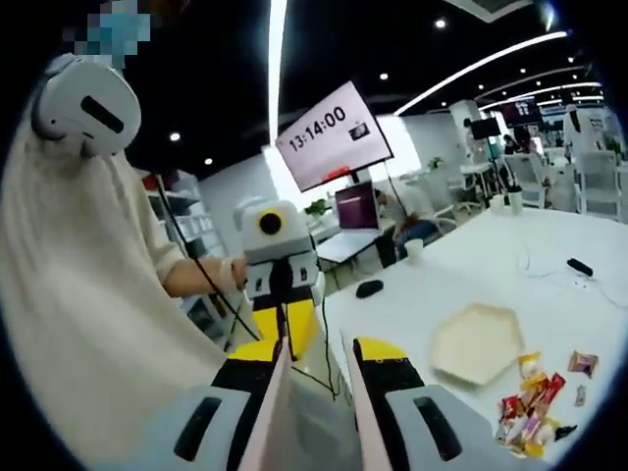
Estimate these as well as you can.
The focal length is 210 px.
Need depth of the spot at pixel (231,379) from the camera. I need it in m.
0.061 m
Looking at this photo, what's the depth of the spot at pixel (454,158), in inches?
180.1 in
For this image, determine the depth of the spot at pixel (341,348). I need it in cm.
47.6 cm
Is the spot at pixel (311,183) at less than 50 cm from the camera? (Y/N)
N
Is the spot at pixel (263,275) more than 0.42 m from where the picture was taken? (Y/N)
N
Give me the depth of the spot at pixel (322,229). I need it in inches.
90.2 in
